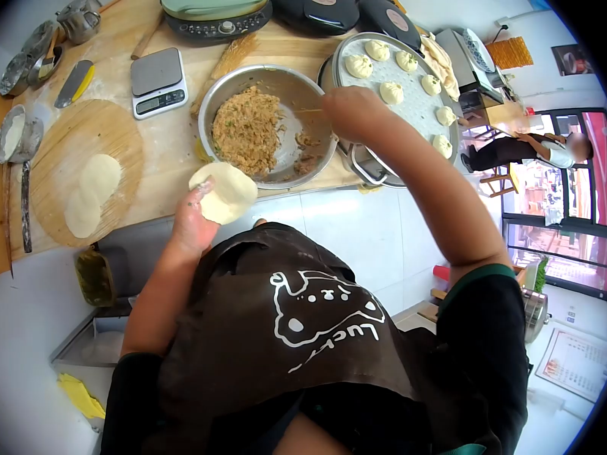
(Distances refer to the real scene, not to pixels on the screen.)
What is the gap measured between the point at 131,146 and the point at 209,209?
25.2cm

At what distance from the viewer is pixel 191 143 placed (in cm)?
44.4

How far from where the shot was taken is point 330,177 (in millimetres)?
549

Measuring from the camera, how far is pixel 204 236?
1.183ft

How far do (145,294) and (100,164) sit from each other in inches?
12.81

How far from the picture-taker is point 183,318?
0.633ft

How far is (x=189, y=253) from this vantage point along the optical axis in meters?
0.331

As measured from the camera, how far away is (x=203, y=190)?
34.3cm

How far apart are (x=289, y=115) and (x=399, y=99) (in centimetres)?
27.8

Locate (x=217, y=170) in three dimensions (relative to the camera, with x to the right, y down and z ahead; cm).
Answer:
(-14.1, -9.6, 35.8)

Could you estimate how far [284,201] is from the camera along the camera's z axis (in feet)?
4.495

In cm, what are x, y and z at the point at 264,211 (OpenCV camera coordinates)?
(-22.6, -9.4, 133.8)

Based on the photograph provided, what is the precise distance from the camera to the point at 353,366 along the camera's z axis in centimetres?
13.7

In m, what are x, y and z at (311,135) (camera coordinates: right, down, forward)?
(0.021, -0.210, 0.500)

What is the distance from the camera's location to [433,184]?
23.6 cm

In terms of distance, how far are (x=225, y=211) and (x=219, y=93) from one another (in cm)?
24.3

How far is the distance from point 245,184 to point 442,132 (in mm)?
626
